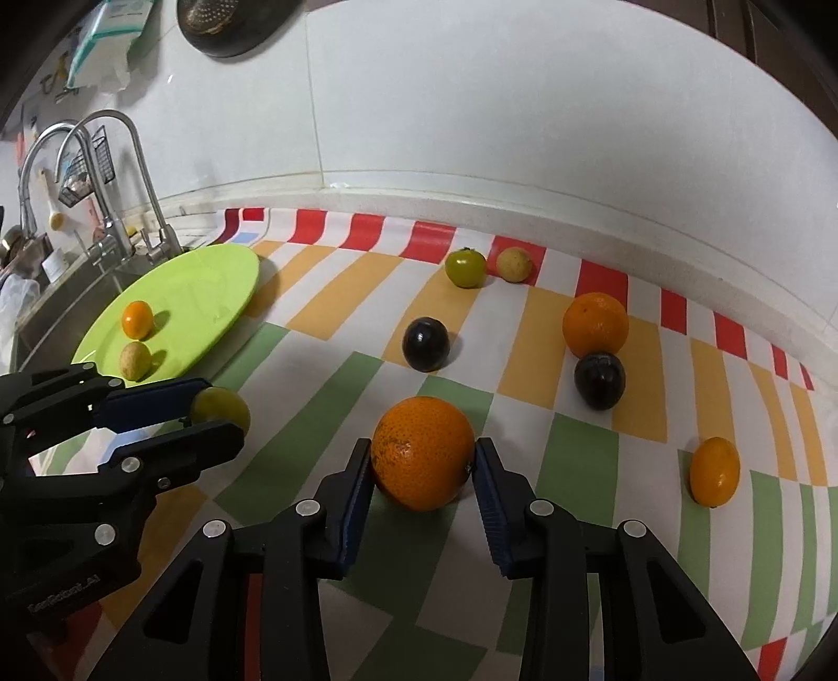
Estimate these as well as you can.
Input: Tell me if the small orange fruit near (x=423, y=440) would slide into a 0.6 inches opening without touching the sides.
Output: nope
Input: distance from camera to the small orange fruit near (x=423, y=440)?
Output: ~3.9 inches
